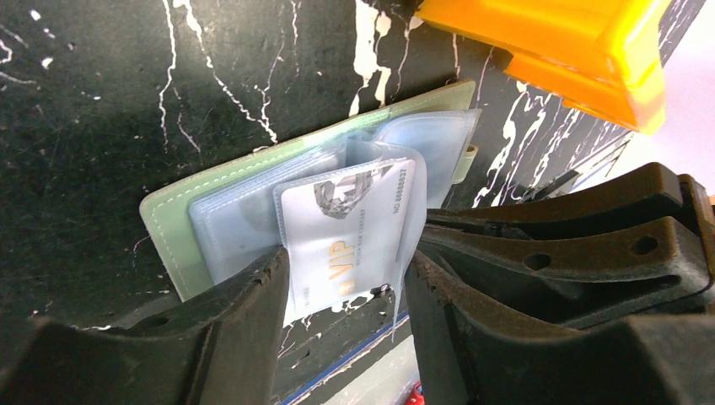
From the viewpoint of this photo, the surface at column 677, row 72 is 47.9 centimeters away.
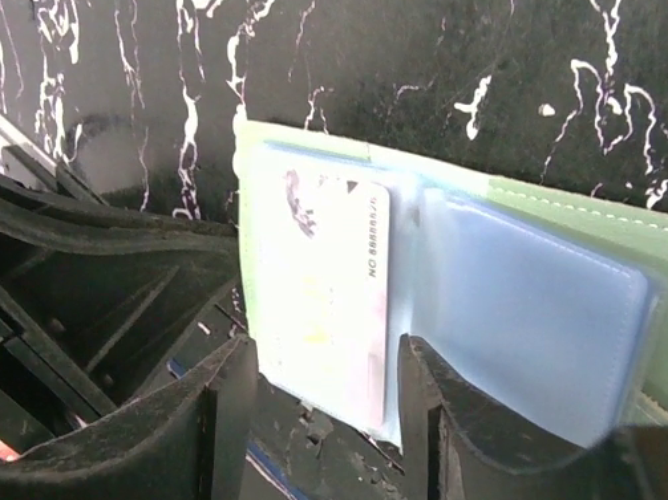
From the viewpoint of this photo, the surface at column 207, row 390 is 10.2 centimeters away.
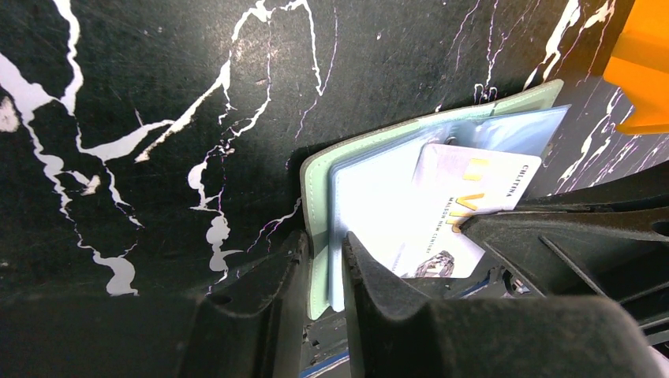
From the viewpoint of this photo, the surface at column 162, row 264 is 11.8 centimeters away.
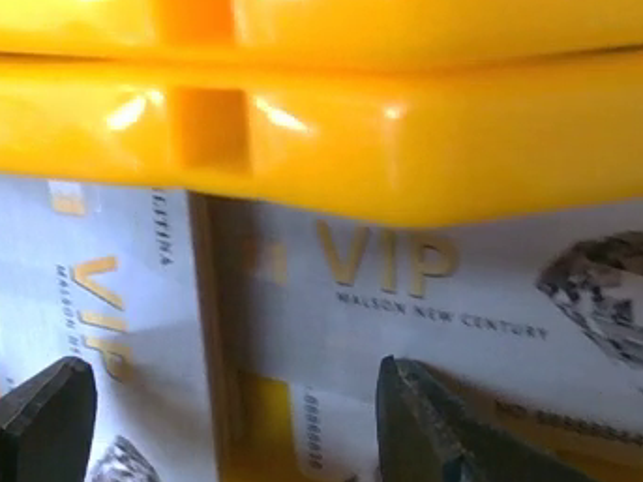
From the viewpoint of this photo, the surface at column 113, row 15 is 6.9 centimeters away.
